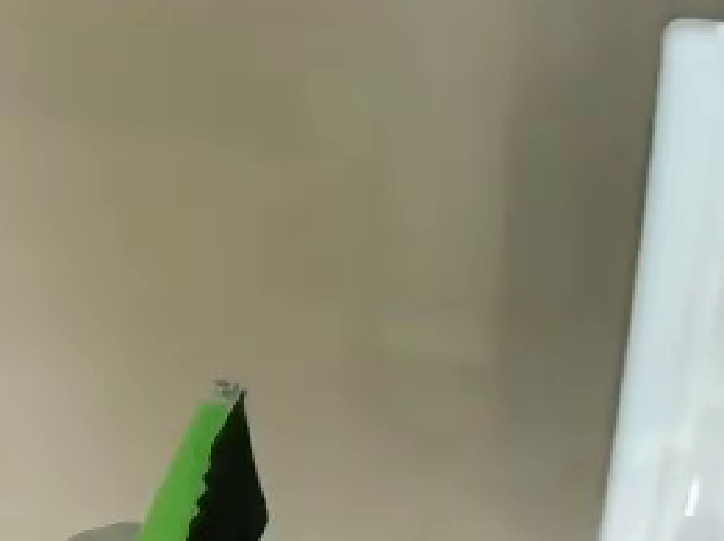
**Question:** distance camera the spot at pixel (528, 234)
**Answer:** Approx. 247 mm.

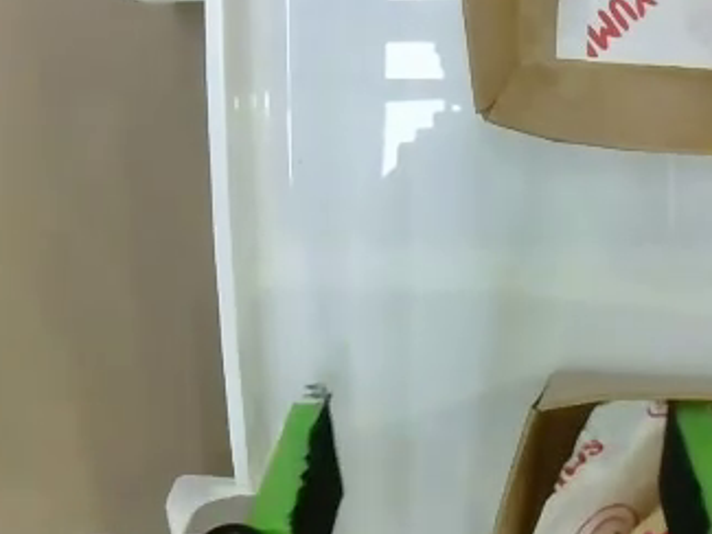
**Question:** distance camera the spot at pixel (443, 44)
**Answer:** Approx. 151 mm.

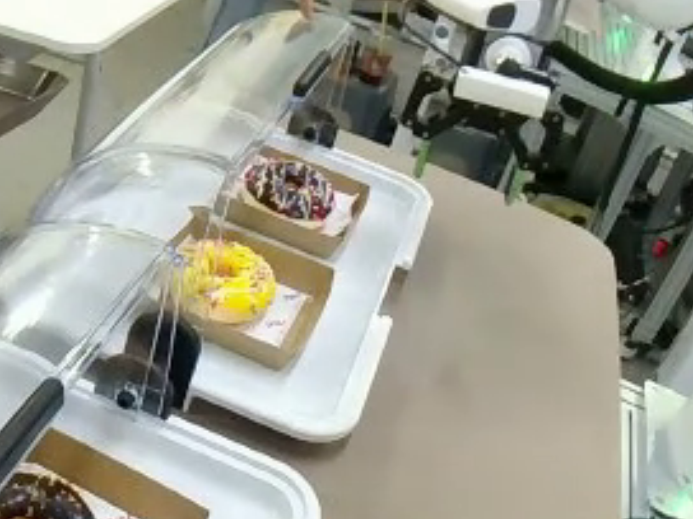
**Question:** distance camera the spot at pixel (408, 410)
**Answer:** Approx. 754 mm.

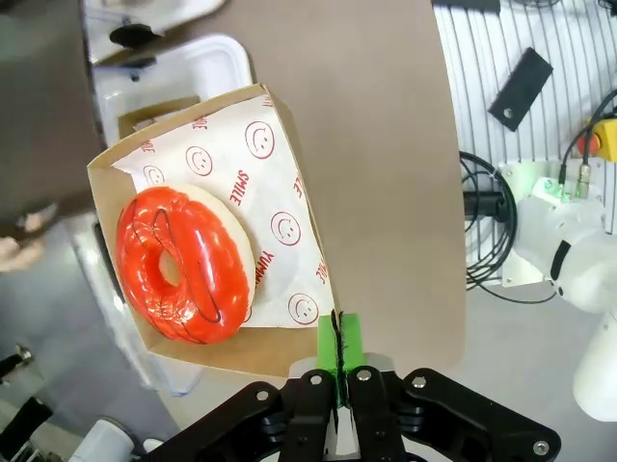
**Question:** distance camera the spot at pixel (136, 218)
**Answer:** Approx. 161 mm.

